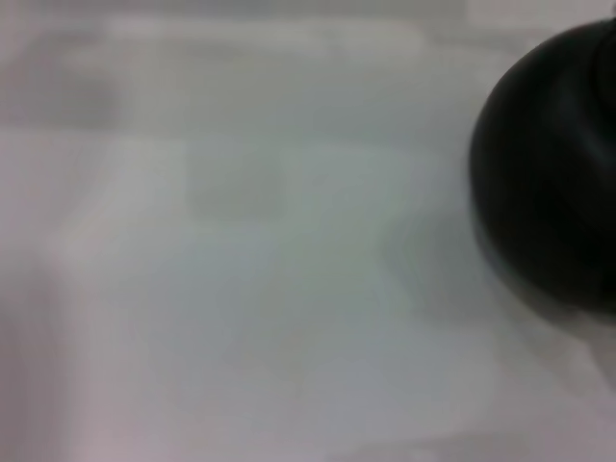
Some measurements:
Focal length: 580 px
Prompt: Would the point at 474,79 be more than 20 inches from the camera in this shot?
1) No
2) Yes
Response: 1

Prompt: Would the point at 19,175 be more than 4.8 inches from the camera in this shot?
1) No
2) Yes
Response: 2

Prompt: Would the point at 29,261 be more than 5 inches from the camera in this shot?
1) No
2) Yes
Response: 2

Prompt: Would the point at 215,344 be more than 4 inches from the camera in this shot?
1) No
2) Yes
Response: 2

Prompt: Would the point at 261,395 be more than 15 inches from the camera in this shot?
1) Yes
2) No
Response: 2

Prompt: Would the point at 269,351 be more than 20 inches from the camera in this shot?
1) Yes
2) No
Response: 2

